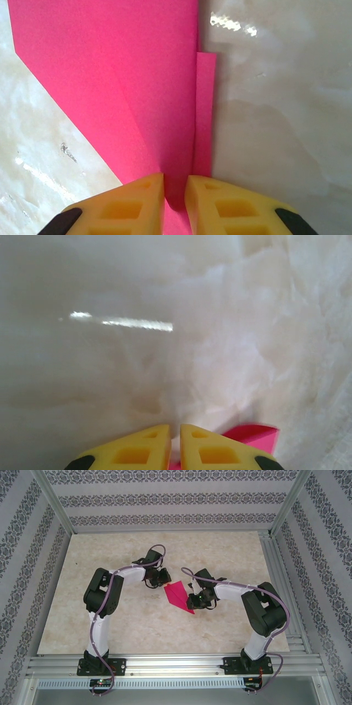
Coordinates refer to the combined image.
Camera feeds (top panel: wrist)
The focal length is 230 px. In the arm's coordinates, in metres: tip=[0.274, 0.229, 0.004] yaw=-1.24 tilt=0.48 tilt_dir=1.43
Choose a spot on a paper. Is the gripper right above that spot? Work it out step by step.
Paper: pixel (120, 42)
Going straight down, the gripper lands at: (181, 184)
Offset right in the picture ≈ -0.023 m
Offset up in the picture ≈ 0.056 m
Picture right, in the arm's axes = (cos(yaw), sin(yaw)) = (cos(-1.24), sin(-1.24)) = (0.325, -0.946)
Picture up, in the arm's axes = (-sin(yaw), cos(yaw)) = (0.946, 0.325)
Move = offset right × picture right + offset up × picture up = -0.023 × (0.325, -0.946) + 0.056 × (0.946, 0.325) = (0.046, 0.040) m
Target = tip + move = (0.274, 0.229) + (0.046, 0.040) = (0.320, 0.269) m
Distance to move = √(0.046² + 0.040²) = 0.061 m
Lined up (within 0.02 m)? 0.061 ≥ 0.02, so no
